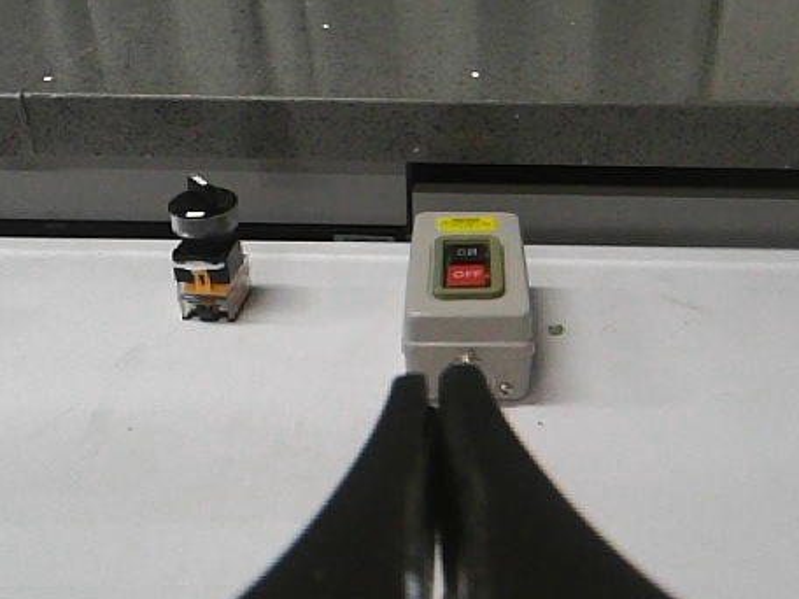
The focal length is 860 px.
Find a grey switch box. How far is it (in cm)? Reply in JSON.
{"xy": [466, 303], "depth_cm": 38.4}
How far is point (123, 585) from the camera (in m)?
0.312
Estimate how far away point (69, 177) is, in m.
0.534
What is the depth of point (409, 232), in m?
0.548
